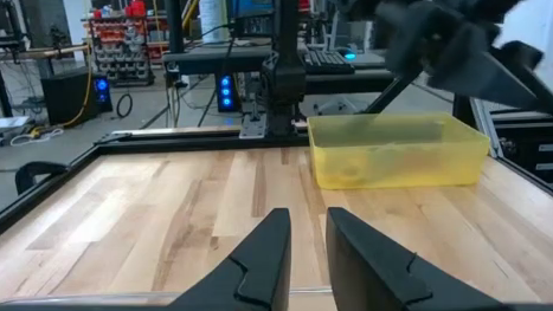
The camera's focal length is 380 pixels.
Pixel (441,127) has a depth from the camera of 0.70 m.
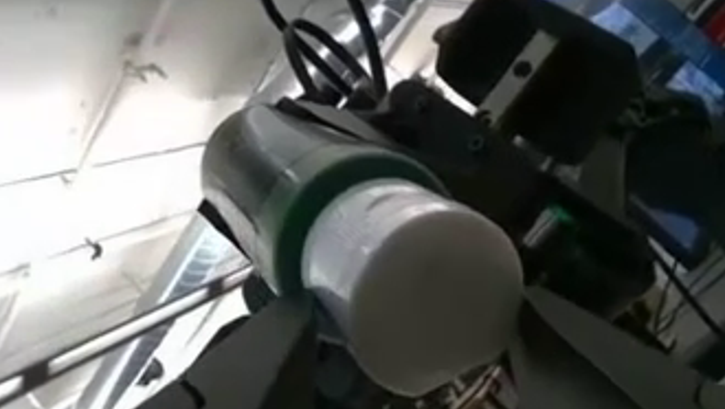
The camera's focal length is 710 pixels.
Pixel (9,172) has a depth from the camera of 3.02 m.
